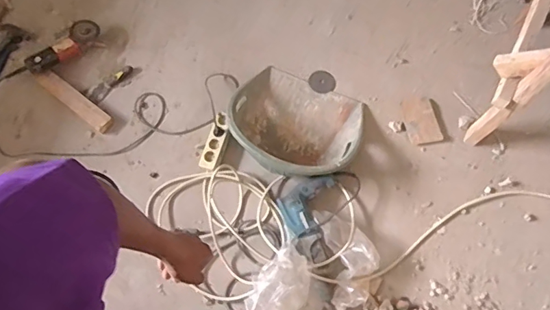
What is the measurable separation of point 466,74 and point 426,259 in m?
0.661

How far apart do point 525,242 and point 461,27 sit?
78.2 cm

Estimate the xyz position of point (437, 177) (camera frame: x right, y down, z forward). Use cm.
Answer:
(53.1, 7.4, 156.7)

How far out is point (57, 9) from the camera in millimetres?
1748

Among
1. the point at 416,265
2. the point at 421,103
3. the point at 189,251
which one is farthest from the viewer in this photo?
the point at 421,103

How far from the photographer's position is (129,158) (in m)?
1.600

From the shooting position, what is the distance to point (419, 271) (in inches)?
58.33

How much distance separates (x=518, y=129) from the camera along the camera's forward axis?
1.600 meters

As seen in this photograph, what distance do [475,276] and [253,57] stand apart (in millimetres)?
1024

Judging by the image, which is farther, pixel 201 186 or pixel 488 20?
pixel 488 20

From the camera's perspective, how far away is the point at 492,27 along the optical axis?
1724mm

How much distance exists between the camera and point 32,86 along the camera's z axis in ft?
5.354

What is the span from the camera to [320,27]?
1719 millimetres

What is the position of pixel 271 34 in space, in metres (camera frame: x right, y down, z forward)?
(-0.013, -0.432, 1.704)

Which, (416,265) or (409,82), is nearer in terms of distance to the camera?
(416,265)

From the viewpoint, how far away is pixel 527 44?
1365 millimetres

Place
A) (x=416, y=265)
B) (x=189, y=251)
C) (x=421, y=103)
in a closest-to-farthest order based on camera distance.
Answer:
(x=189, y=251)
(x=416, y=265)
(x=421, y=103)

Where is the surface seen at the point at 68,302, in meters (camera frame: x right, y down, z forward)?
(-0.099, 0.070, 0.229)

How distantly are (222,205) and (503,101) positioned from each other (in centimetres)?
87.3

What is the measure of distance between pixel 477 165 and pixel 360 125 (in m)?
0.401

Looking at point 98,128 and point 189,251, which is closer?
point 189,251

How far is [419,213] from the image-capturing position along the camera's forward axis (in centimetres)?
152.5

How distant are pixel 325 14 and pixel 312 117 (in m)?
0.397
